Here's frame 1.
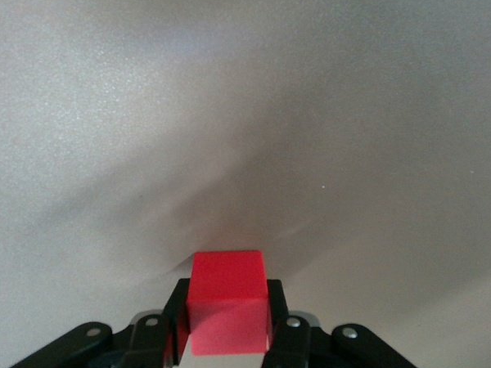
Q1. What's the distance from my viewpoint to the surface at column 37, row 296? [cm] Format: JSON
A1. {"answer_cm": 16.4}

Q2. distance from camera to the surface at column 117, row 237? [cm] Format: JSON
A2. {"answer_cm": 15.4}

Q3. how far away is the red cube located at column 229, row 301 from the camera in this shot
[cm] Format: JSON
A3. {"answer_cm": 13.8}

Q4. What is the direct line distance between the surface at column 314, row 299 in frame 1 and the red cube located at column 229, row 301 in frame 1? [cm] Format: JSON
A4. {"answer_cm": 6.6}

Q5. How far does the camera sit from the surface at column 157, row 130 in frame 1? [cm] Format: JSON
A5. {"answer_cm": 13.5}

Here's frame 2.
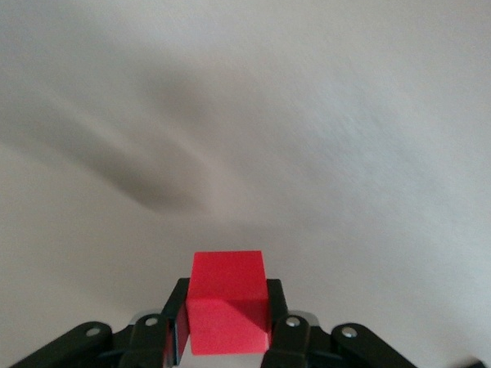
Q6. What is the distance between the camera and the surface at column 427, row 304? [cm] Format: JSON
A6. {"answer_cm": 29.0}

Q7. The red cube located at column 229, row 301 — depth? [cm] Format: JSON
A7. {"answer_cm": 13.6}

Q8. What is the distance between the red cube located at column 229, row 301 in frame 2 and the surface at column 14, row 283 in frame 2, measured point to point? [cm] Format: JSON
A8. {"answer_cm": 20.3}

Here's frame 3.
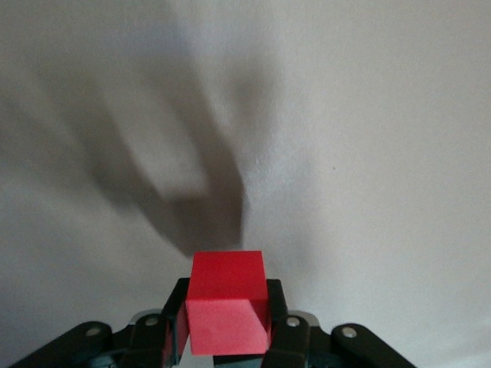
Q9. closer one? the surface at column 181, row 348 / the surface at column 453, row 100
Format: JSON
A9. {"answer": "surface at column 181, row 348"}

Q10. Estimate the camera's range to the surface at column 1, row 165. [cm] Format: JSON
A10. {"answer_cm": 14.1}

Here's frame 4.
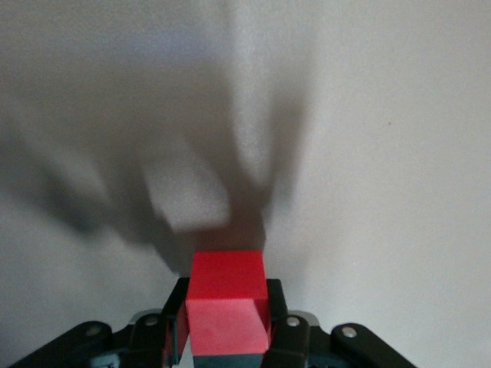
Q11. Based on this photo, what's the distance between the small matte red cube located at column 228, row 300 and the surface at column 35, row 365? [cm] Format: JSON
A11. {"answer_cm": 6.8}

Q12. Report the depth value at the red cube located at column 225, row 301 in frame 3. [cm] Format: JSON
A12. {"answer_cm": 13.5}

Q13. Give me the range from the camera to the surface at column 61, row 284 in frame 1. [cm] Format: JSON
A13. {"answer_cm": 16.2}

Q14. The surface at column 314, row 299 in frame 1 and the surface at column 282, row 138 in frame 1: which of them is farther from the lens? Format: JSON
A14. {"answer": "surface at column 314, row 299 in frame 1"}

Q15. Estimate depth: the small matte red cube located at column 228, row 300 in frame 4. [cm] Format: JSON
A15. {"answer_cm": 13.3}

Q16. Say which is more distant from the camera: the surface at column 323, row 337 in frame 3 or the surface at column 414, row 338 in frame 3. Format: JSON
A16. {"answer": "surface at column 414, row 338 in frame 3"}

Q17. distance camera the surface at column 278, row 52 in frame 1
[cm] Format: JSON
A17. {"answer_cm": 12.7}

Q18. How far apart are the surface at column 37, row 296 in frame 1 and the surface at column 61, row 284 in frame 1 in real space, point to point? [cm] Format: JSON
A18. {"answer_cm": 1.5}

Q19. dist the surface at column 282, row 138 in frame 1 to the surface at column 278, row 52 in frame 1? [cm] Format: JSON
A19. {"answer_cm": 3.6}

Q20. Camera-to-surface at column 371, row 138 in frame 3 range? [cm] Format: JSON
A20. {"answer_cm": 16.6}

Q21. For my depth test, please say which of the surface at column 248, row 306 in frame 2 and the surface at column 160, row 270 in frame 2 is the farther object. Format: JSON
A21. {"answer": "surface at column 160, row 270 in frame 2"}

